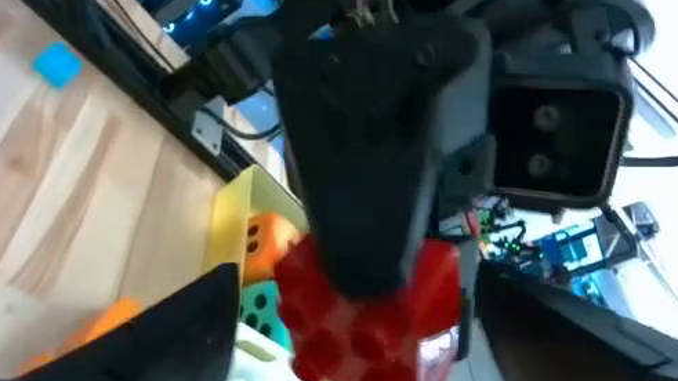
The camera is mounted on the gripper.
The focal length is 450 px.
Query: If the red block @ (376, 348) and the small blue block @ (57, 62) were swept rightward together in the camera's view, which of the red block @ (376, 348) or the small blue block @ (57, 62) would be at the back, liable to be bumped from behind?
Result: the small blue block
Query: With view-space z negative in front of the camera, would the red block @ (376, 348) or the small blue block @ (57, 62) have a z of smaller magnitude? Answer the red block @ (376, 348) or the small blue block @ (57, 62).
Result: the red block
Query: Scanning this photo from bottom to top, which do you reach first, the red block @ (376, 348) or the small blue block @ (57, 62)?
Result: the red block
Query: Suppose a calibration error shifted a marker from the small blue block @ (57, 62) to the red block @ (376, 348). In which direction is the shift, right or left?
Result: right
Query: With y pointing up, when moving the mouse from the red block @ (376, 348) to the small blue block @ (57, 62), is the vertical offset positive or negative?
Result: positive
